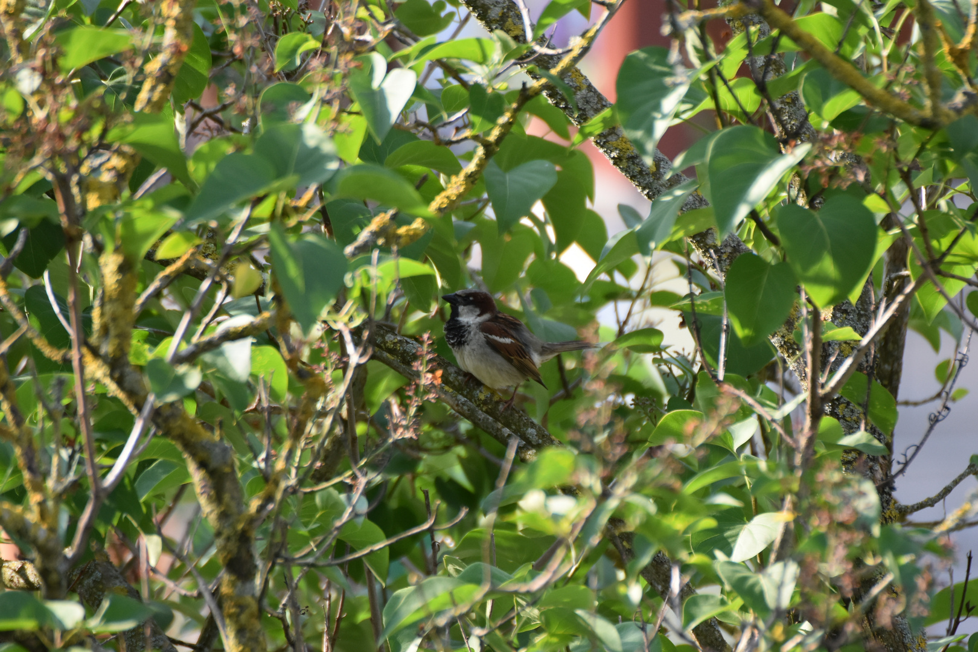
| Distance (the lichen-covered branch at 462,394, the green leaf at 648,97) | 43.8 cm |
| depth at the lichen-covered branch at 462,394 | 108.1 cm |
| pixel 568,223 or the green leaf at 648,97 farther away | Pixel 568,223 |
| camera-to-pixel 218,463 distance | 66.7 cm |
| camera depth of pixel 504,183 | 87.3 cm |
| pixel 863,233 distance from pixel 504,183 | 29.7 cm |
